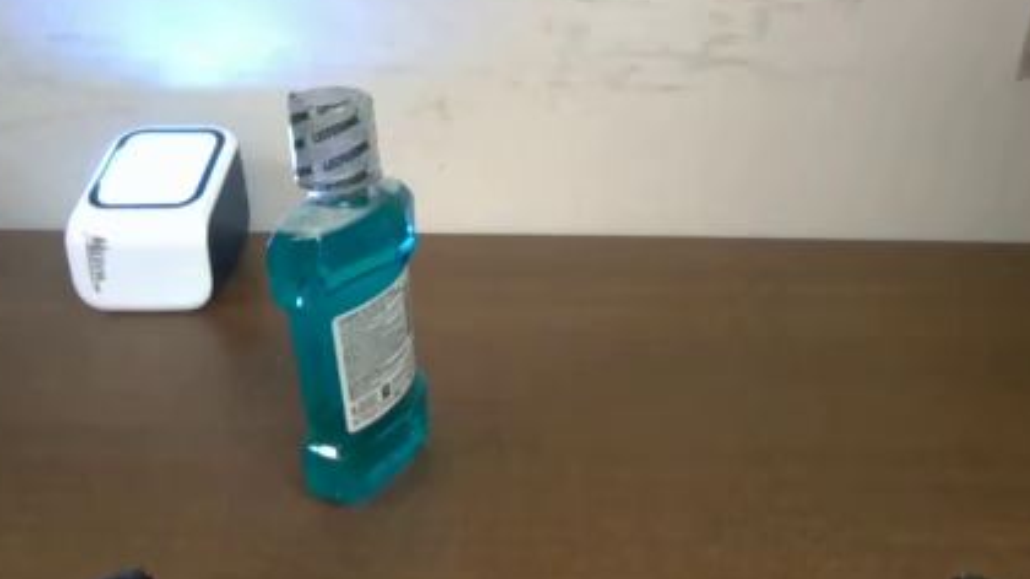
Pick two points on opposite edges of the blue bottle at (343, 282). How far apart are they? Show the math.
Physical span ≈ 17.9 cm
Edges: (330, 88), (359, 502)
Span in pixels = √((359 − 330)² + (502 − 88)²) = 415 px
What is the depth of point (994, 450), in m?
0.396
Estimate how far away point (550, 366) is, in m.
0.462
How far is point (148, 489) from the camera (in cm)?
36.8
